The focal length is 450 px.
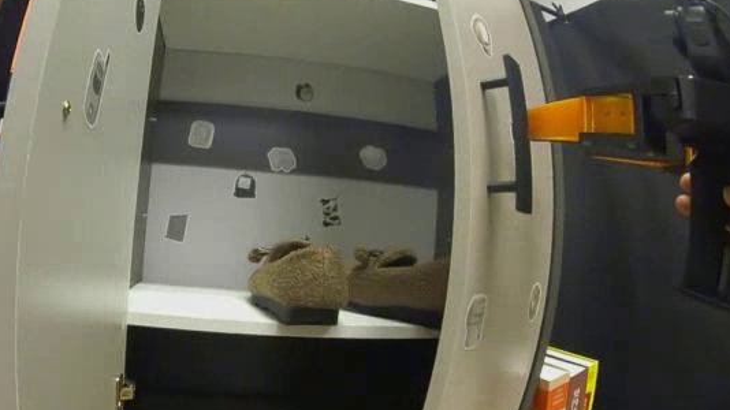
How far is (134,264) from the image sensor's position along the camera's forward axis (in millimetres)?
536

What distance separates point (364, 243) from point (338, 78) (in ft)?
1.06

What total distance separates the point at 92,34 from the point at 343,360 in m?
0.66

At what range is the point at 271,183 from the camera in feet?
2.27

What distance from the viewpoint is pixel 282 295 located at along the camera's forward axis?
0.40 metres

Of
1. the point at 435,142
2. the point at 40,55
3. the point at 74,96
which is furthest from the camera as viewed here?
the point at 435,142

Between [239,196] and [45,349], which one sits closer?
[45,349]

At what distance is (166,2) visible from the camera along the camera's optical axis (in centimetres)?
49.1

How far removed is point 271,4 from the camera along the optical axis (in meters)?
0.53

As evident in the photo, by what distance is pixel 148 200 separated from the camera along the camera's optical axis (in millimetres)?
618

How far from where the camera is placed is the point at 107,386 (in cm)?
27.1

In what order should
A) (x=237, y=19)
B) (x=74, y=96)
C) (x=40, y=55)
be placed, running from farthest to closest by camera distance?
(x=237, y=19)
(x=74, y=96)
(x=40, y=55)

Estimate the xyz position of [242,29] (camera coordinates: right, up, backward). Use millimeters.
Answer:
(-161, 305, -599)

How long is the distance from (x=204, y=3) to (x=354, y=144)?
356 mm

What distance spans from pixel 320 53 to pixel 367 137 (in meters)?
0.18

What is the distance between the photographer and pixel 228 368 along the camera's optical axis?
624mm

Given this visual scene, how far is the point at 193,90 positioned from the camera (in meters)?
0.65

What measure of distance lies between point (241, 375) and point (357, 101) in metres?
0.56

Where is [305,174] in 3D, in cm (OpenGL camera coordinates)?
(-9.6, 5.7, -71.2)

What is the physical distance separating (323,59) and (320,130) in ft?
0.47

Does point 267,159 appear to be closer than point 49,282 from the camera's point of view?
No

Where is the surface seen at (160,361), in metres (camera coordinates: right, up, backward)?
(-0.301, -0.279, -0.580)

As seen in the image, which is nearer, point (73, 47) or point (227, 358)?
point (73, 47)
